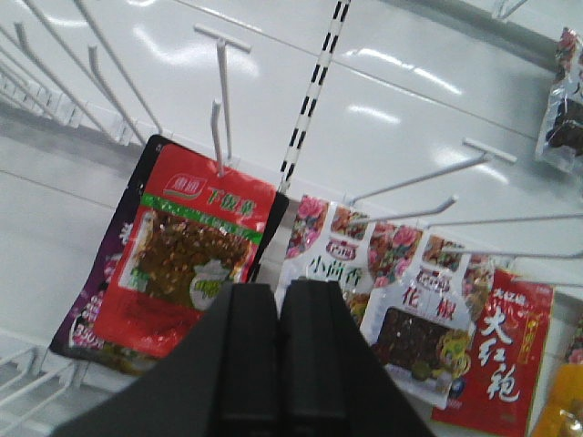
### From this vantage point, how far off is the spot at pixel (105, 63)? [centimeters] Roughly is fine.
about 60 cm

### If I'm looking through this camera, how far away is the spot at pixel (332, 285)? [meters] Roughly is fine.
about 0.12 m

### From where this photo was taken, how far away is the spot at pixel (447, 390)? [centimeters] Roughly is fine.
about 55 cm

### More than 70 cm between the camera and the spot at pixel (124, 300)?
no

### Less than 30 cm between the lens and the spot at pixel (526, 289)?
no

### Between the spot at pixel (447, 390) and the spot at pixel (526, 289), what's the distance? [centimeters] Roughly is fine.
about 19 cm

